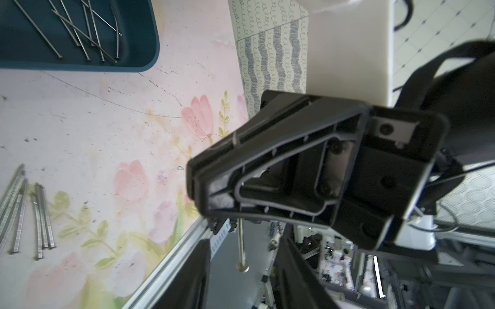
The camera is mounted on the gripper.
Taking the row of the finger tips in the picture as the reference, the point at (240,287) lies below it.
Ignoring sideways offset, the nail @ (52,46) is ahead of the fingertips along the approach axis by 6.8 in.
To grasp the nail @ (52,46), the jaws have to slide left.
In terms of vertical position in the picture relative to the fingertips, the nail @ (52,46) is further up.
